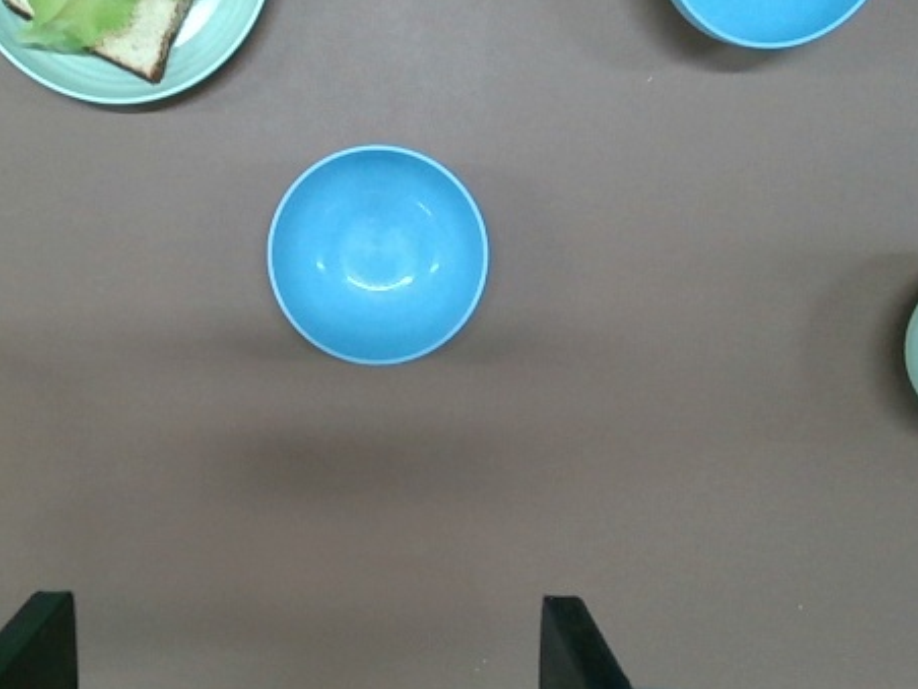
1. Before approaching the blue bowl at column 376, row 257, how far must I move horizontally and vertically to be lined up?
About 20 millimeters to the right and 69 millimeters up.
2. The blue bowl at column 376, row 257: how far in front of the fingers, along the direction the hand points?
About 376 millimeters along the axis.
